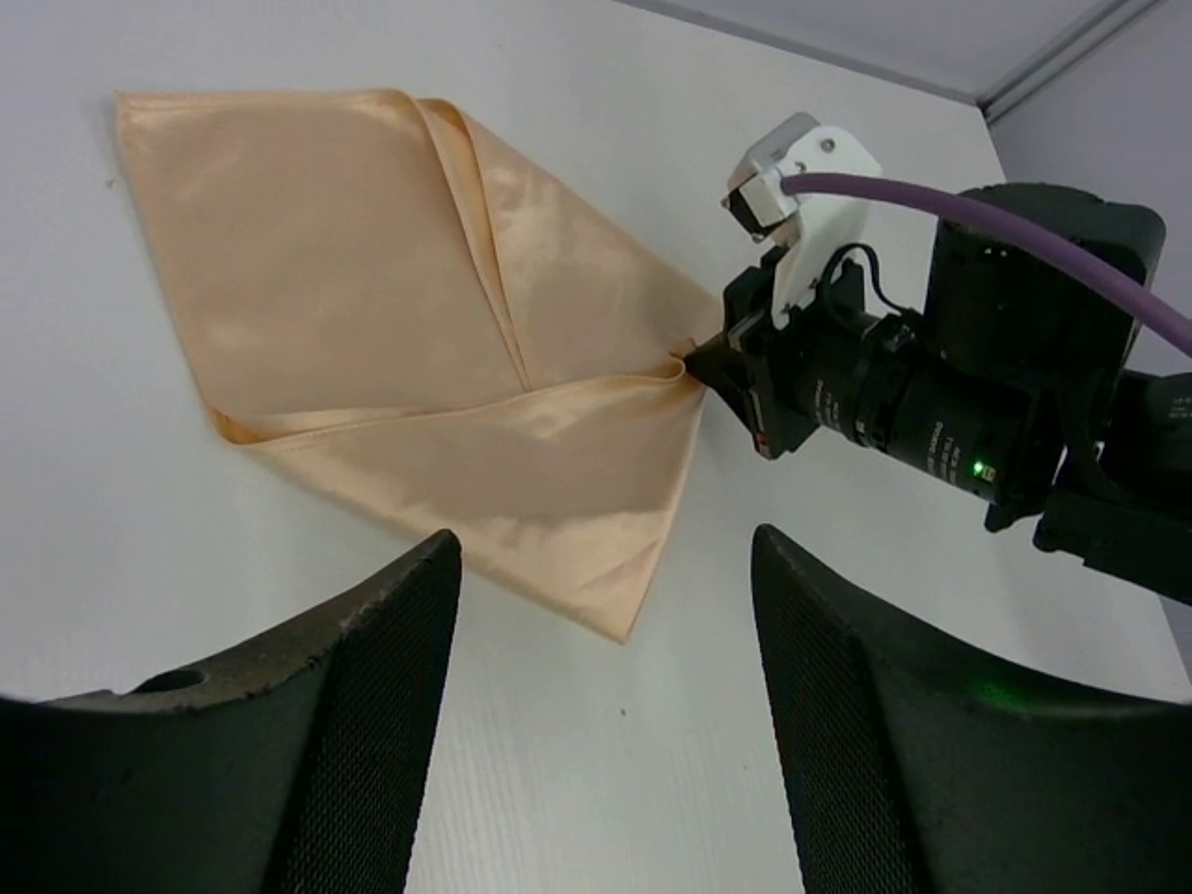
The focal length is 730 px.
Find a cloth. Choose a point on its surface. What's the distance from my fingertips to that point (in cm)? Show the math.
Where the fingertips would meet: pixel (598, 542), depth ≈ 14.9 cm
Cloth: pixel (416, 325), depth ≈ 38.9 cm
Ahead = object depth − fingertip depth = 38.9 − 14.9 = 24.0 cm
Right of the fingertips ≈ -10.0 cm
Down from the fingertips ≈ -8.6 cm
Distance = √(ahead² + right² + down²) = √(24.0² + (-10.0)² + (-8.6)²) = 27.4 cm
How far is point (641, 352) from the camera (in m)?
0.449
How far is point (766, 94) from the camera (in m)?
0.598
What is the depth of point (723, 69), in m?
0.580
